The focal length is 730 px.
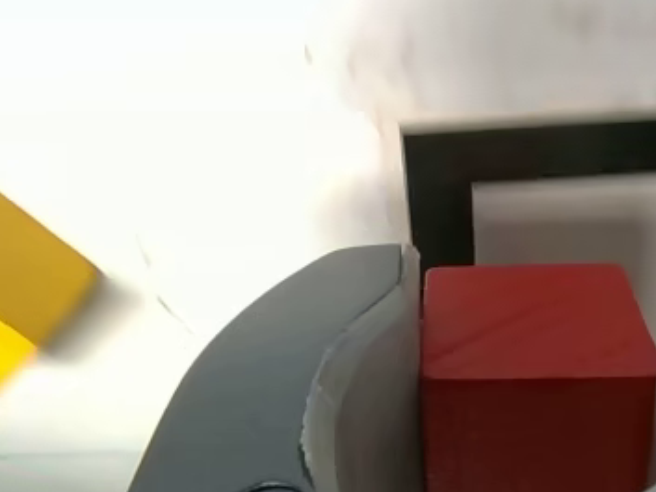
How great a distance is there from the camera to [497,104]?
0.186 meters

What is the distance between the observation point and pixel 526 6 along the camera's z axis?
175 millimetres

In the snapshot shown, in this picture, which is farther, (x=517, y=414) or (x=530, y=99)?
(x=530, y=99)

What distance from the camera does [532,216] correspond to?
0.199m

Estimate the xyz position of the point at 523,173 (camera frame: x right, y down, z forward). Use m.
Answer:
(0.053, -0.020, 0.194)

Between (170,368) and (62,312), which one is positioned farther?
(170,368)

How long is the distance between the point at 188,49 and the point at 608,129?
0.108 metres

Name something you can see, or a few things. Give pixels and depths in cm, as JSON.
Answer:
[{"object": "red cube", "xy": [539, 400], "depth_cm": 11.0}]

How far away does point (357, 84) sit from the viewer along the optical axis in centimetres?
18.9

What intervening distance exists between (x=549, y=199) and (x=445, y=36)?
0.052 meters

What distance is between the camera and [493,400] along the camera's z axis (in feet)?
0.365

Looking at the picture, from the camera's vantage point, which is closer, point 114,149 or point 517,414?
point 517,414

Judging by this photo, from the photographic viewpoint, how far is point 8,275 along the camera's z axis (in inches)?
7.85

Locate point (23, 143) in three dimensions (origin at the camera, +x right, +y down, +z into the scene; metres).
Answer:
(-0.081, -0.027, 0.209)

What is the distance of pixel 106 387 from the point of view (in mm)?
247

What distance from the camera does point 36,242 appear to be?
21.5 cm

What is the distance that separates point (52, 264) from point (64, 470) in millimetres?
96
